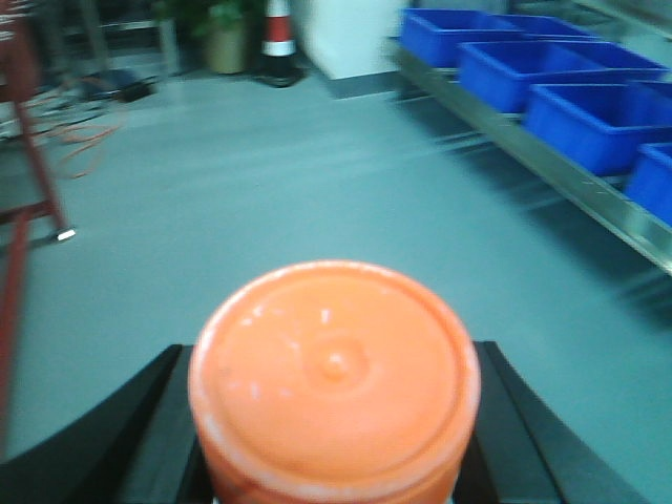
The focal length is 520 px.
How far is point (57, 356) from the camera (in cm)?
149.0
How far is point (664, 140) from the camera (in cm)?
156.6
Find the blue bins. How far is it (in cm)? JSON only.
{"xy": [588, 120], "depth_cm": 154.6}
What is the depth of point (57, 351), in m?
1.504
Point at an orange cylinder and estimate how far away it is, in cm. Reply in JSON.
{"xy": [334, 394], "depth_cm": 9.1}
